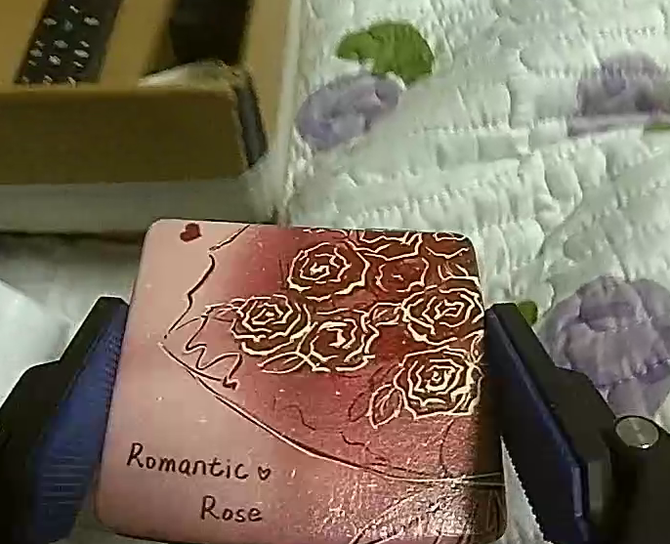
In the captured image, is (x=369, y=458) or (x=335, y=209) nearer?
(x=369, y=458)

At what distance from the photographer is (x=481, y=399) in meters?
0.11

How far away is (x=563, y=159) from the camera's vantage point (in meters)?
0.19

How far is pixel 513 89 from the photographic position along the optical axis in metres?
0.19

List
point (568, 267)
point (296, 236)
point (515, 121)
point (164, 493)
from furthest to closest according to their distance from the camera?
point (515, 121), point (568, 267), point (296, 236), point (164, 493)

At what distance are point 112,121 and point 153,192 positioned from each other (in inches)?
1.51

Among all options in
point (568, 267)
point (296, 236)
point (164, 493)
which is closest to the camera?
point (164, 493)

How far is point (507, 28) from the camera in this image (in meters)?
0.20

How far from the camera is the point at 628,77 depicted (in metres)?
0.18

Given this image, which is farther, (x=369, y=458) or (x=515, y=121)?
(x=515, y=121)

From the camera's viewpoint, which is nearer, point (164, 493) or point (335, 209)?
point (164, 493)

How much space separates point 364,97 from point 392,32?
0.03 meters

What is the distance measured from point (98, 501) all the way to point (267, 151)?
108 millimetres

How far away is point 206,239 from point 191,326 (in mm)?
20

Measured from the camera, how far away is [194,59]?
0.730 ft

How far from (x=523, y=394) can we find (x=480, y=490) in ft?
0.06

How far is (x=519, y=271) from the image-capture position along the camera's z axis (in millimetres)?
183

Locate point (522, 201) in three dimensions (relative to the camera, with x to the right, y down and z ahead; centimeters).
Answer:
(6.1, -2.1, 18.8)

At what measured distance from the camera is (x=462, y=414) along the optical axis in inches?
4.18

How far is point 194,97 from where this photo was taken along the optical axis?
0.13 m

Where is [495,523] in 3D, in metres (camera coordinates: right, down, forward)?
(0.028, 0.045, 0.097)

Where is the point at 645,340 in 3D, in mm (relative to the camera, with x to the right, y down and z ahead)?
(77, 20, 136)

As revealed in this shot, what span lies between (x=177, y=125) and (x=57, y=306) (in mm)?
115
